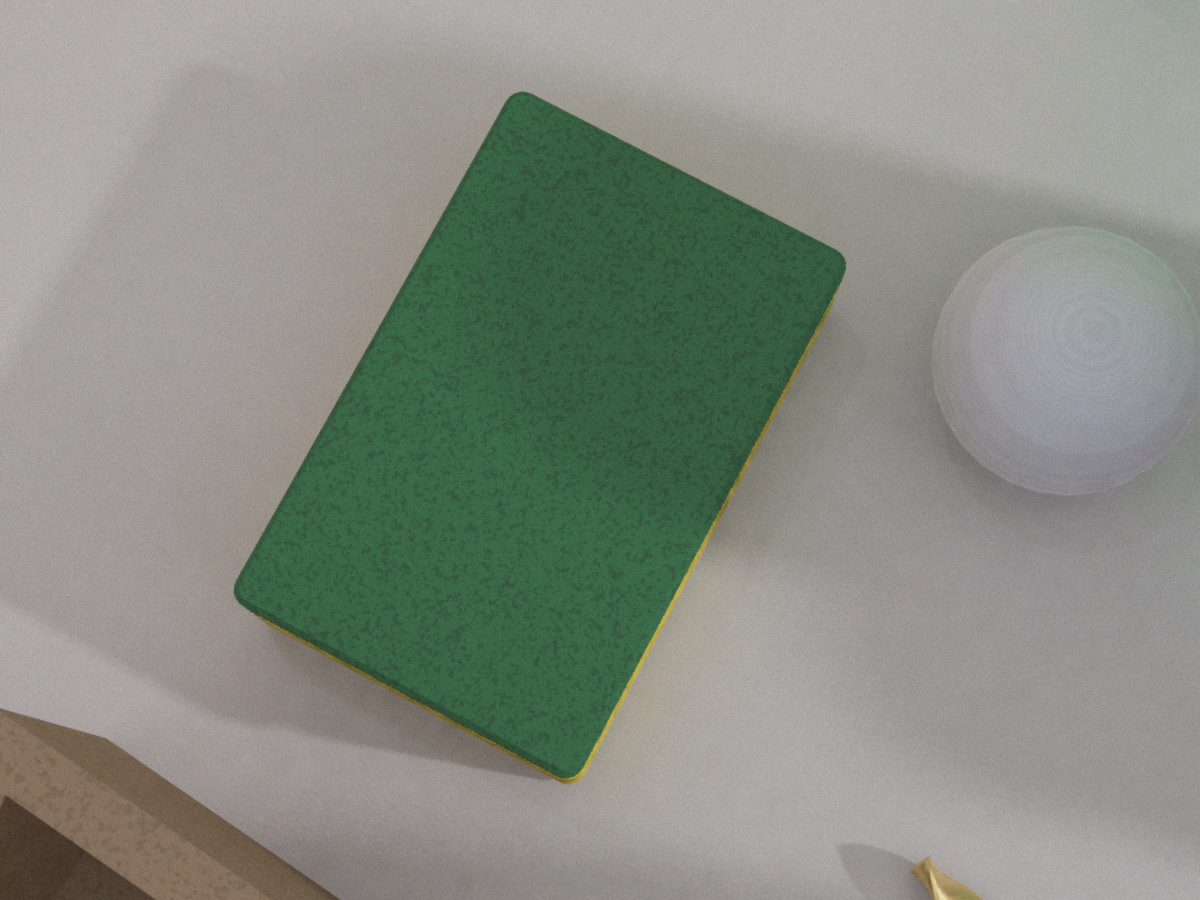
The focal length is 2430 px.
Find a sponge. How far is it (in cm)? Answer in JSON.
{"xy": [542, 436], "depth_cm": 37.6}
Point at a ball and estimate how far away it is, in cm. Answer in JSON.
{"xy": [1068, 360], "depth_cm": 36.5}
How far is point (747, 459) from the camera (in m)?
0.38
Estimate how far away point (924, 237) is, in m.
0.41
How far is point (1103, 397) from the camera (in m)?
0.37
